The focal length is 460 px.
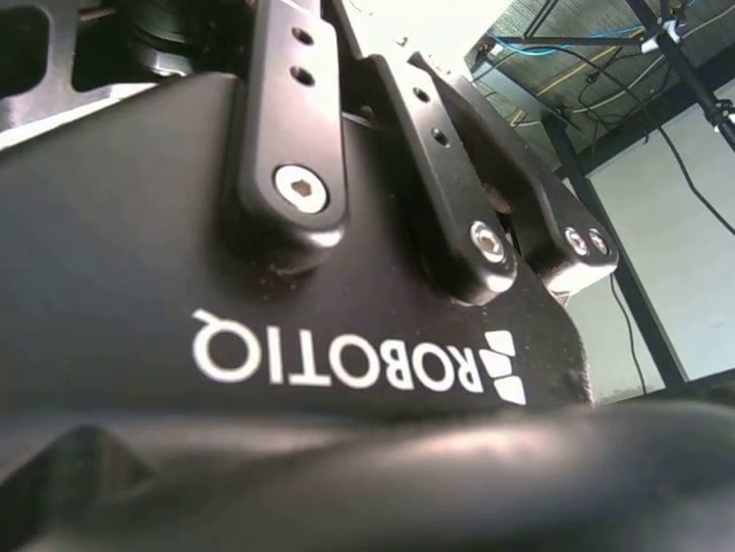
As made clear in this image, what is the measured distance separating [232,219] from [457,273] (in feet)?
0.127

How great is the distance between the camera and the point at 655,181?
1.310 meters

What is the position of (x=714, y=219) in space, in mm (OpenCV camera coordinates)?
(937, -148, 1204)

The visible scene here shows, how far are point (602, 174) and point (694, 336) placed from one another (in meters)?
0.537

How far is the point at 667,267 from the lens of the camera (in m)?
1.263

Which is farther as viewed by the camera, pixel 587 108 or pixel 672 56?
pixel 587 108

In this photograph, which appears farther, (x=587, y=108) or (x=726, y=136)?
(x=587, y=108)

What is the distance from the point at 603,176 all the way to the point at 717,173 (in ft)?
0.955

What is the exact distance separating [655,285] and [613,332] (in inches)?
8.13

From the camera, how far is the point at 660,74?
119.1 centimetres

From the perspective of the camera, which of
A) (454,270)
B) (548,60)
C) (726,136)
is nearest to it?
(454,270)

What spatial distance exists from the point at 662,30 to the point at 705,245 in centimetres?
72.8

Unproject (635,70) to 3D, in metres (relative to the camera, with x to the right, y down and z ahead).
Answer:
(0.706, -0.531, 1.172)

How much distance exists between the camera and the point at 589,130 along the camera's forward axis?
1.317m

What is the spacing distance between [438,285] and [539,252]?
3.9 cm

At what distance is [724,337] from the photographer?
116.3 centimetres

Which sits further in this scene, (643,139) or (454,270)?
(643,139)

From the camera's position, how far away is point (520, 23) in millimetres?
1009

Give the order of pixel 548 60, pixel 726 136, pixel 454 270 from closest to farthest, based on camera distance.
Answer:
pixel 454 270, pixel 726 136, pixel 548 60

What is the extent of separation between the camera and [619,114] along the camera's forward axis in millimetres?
1279

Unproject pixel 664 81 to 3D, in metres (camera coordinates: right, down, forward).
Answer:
(0.807, -0.521, 1.212)

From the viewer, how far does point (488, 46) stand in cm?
107.4

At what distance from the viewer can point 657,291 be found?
1271mm
